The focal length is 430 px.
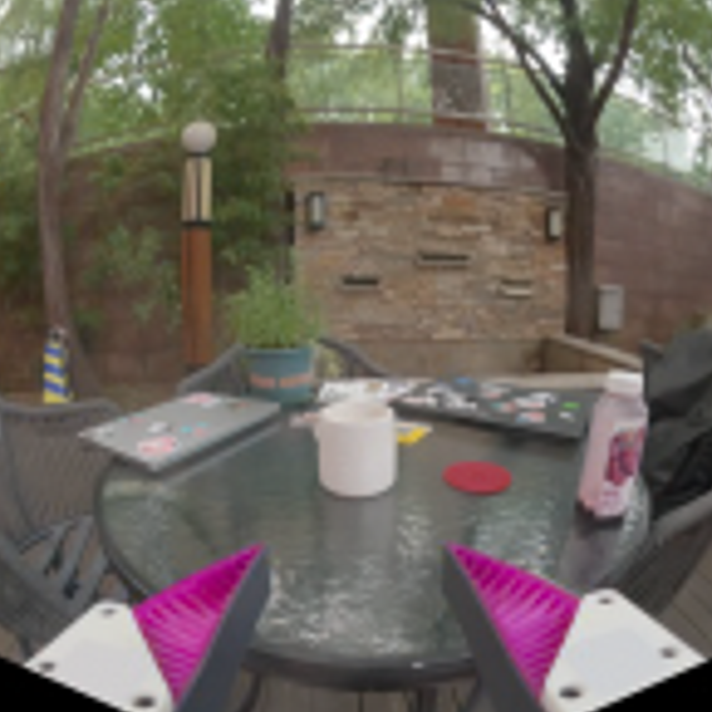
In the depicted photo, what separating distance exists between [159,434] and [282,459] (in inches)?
8.05

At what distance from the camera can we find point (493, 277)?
353.0 centimetres

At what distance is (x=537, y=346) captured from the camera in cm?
367.2

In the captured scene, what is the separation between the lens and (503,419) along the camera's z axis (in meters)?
0.679

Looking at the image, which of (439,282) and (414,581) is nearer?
(414,581)

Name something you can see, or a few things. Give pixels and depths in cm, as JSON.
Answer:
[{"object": "bench", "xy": [277, 522], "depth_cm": 42.5}, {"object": "stone wall", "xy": [439, 252], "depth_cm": 346.3}]

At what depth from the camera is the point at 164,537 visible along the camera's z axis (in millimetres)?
380

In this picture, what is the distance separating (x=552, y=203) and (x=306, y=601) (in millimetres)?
3951

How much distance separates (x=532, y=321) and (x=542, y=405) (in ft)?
10.422

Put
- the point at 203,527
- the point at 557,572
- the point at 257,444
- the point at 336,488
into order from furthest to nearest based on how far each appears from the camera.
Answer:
the point at 257,444 → the point at 336,488 → the point at 203,527 → the point at 557,572

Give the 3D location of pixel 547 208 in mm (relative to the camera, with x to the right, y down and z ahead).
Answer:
(1712, -1350, 3436)

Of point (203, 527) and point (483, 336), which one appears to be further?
point (483, 336)

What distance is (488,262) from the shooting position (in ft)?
11.487

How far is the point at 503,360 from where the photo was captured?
367.3 centimetres

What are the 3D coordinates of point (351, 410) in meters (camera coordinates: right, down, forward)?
(-0.006, 0.069, 0.548)

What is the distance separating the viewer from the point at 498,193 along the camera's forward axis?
339.2cm

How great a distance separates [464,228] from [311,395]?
2972mm

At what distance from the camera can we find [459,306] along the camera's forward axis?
3.562 metres
